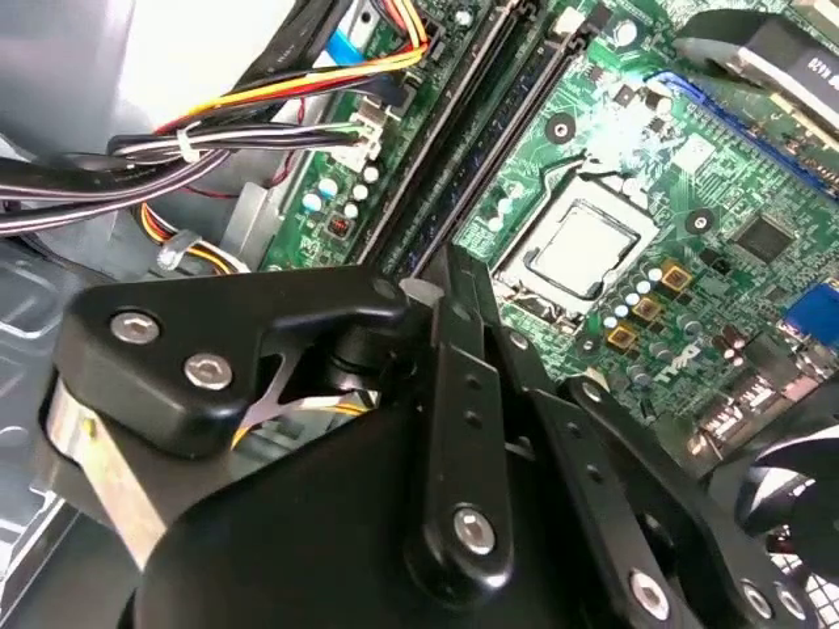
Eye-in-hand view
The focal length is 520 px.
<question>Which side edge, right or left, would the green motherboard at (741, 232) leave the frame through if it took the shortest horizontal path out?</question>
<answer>right</answer>
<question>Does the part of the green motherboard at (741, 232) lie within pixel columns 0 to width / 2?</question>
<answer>no</answer>
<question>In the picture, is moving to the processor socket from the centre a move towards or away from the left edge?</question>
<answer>away from</answer>
